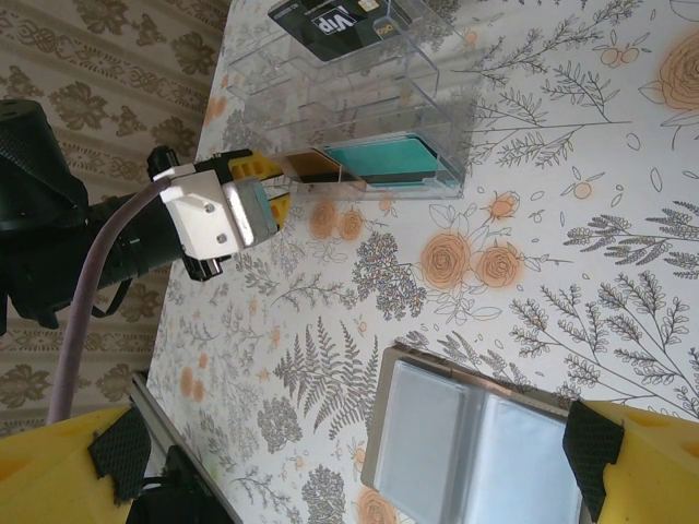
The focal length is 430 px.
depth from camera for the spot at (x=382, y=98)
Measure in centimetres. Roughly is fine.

36 centimetres

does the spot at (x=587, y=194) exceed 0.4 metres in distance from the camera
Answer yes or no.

no

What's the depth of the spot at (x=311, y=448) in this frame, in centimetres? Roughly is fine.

37 centimetres

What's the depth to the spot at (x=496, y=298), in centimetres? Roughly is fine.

27 centimetres

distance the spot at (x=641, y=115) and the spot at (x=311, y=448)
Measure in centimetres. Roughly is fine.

34 centimetres

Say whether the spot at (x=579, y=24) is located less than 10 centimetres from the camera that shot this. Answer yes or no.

no

